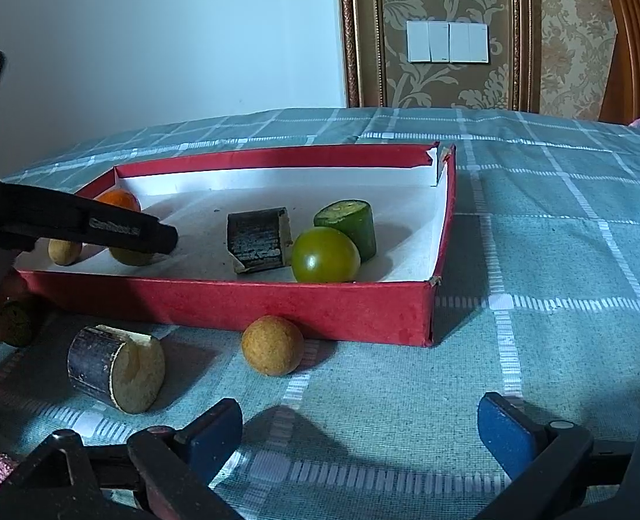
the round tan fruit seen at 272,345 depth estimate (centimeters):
17.4
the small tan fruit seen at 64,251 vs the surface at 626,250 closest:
surface at 626,250
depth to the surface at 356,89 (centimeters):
82.8
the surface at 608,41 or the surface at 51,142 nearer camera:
surface at 608,41
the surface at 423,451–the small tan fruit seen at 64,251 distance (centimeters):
28.2
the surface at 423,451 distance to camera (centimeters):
14.1
